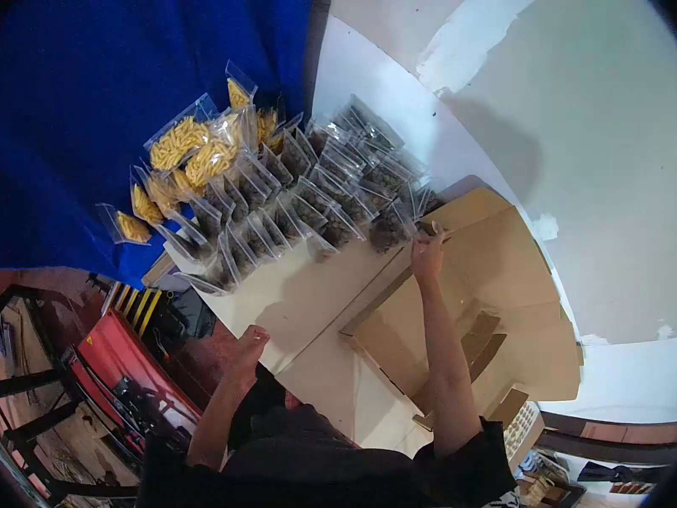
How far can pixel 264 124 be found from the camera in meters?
0.684

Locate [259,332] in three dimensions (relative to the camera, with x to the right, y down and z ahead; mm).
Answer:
(-170, 169, 527)

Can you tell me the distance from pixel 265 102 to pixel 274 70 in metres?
0.115

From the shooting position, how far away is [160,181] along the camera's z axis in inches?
22.02

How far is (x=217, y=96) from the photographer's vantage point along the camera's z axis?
21.17 inches

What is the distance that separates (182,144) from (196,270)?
315 millimetres

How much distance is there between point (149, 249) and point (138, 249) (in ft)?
0.143

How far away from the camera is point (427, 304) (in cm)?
45.4

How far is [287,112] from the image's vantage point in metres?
0.674

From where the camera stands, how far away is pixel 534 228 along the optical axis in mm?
464

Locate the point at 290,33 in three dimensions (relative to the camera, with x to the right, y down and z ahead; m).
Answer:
(-0.109, -0.514, 0.438)

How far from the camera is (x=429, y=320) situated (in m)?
0.433

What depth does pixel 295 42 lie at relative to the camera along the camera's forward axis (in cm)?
46.1

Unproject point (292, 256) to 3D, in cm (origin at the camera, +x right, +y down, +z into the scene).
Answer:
(-10.8, 0.5, 60.6)

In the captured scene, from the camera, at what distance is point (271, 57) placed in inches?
19.79
